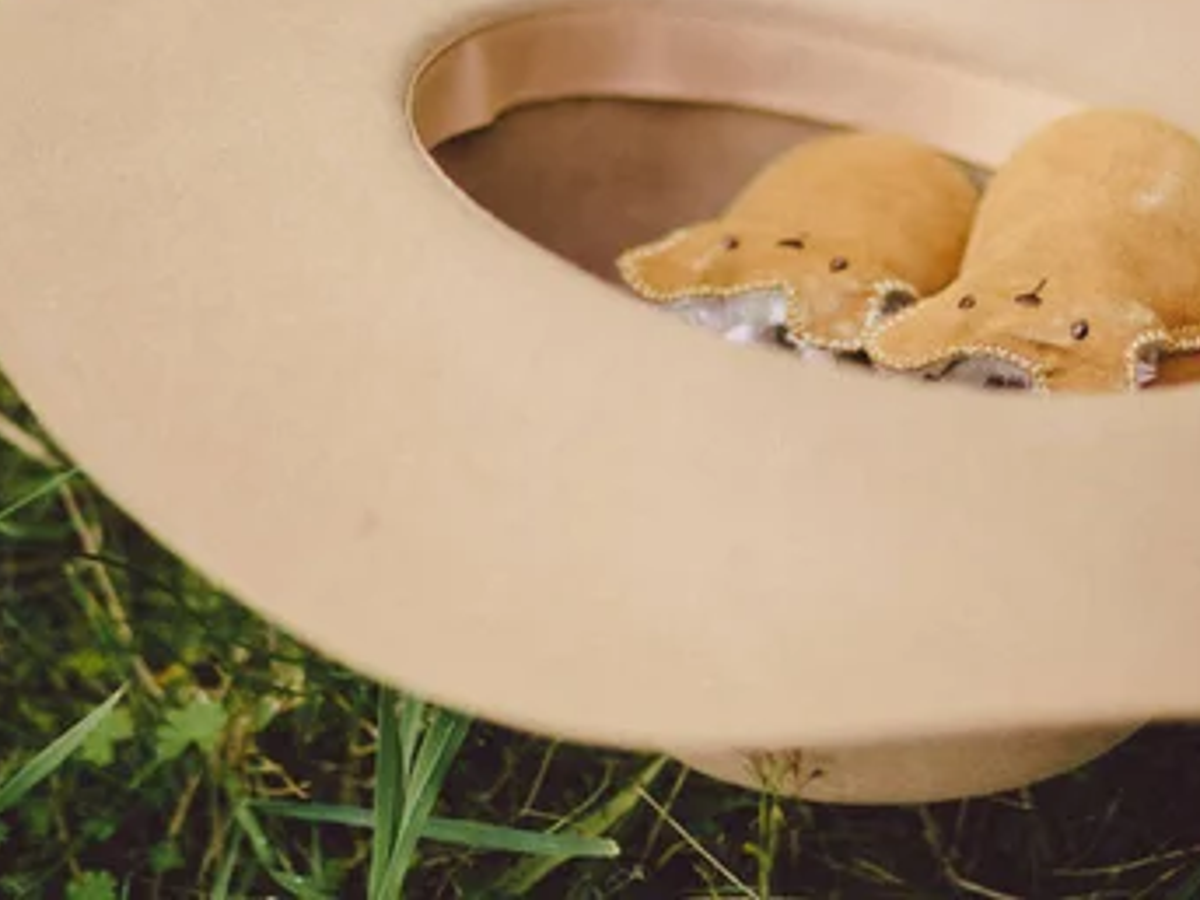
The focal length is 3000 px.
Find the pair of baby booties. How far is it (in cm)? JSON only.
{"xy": [977, 264], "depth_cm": 62.1}
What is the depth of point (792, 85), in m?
0.679
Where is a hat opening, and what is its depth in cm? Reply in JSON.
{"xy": [729, 113], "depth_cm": 69.0}
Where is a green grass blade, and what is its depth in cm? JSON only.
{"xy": [453, 831], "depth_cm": 61.9}
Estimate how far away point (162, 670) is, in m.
0.698
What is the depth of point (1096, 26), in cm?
65.6
